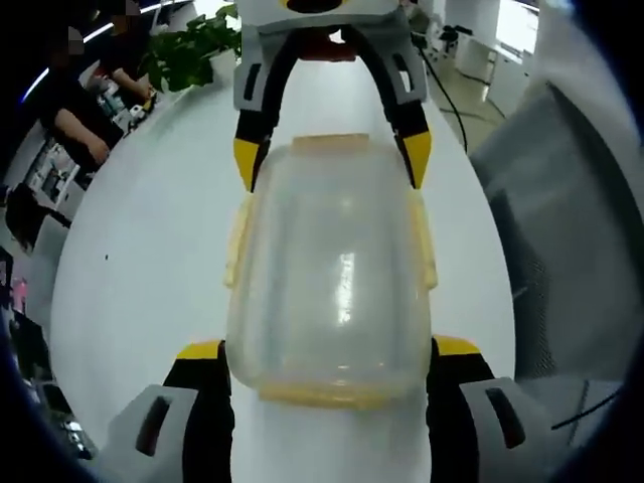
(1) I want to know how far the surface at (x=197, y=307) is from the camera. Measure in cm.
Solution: 18.1 cm
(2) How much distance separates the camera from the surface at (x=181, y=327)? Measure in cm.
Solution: 17.2 cm
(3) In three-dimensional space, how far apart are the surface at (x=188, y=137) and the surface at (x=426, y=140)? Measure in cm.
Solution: 43.7 cm
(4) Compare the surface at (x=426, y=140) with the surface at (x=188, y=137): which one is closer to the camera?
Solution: the surface at (x=426, y=140)
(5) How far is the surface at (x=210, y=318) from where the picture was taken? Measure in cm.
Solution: 17.5 cm
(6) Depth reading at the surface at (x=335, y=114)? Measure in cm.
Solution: 29.2 cm
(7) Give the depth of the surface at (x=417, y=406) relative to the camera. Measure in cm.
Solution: 13.0 cm
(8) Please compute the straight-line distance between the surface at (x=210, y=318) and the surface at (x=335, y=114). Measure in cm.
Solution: 32.3 cm
